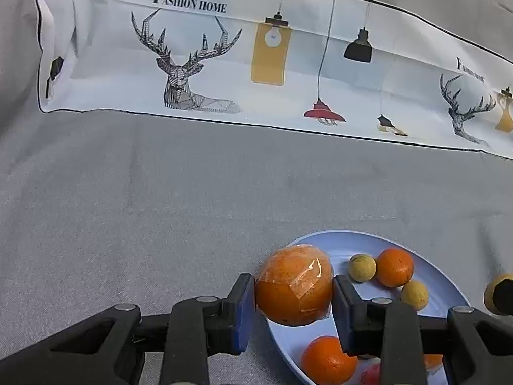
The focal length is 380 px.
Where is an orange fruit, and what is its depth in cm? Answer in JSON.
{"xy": [395, 264], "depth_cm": 34.1}
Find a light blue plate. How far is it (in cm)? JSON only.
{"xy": [342, 243], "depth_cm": 36.1}
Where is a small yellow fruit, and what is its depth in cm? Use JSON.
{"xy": [361, 264], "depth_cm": 33.9}
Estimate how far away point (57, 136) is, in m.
0.39
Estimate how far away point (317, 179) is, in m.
0.48
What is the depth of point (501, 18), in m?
0.74
